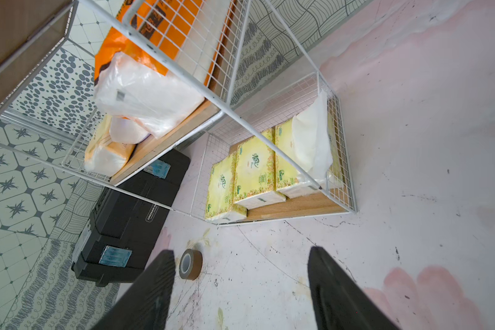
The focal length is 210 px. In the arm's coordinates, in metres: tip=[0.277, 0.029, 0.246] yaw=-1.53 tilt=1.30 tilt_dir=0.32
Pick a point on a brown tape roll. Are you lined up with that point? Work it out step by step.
Brown tape roll: at (191, 259)
Going straight down, the gripper lands at: (394, 306)
Gap right in the image: about -0.359 m
Gap up in the image: about 0.095 m
Image right, in the arm's axes = (cos(yaw), sin(yaw)) = (cos(-1.53), sin(-1.53)) = (0.041, -0.999)
Image up, in the arm's axes = (-sin(yaw), cos(yaw)) = (0.999, 0.041)
Move = gap right * image right + gap up * image up = -0.359 * (0.041, -0.999) + 0.095 * (0.999, 0.041) = (0.080, 0.363) m
Target = tip + move = (0.277, 0.029) + (0.080, 0.363) = (0.357, 0.392) m
Length of the move = sqrt(0.080^2 + 0.363^2) = 0.372 m
Lined up (within 0.02 m)? 0.372 >= 0.02, so no
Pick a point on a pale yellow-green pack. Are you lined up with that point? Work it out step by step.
Pale yellow-green pack: at (222, 212)
Going straight down, the gripper lands at: (394, 306)
Gap right in the image: about -0.224 m
Gap up in the image: about 0.146 m
Image right, in the arm's axes = (cos(yaw), sin(yaw)) = (cos(-1.53), sin(-1.53)) = (0.041, -0.999)
Image up, in the arm's axes = (-sin(yaw), cos(yaw)) = (0.999, 0.041)
Move = gap right * image right + gap up * image up = -0.224 * (0.041, -0.999) + 0.146 * (0.999, 0.041) = (0.137, 0.230) m
Target = tip + move = (0.277, 0.029) + (0.137, 0.230) = (0.414, 0.259) m
Length of the move = sqrt(0.137^2 + 0.230^2) = 0.268 m
Lined up (within 0.02 m)? 0.268 >= 0.02, so no
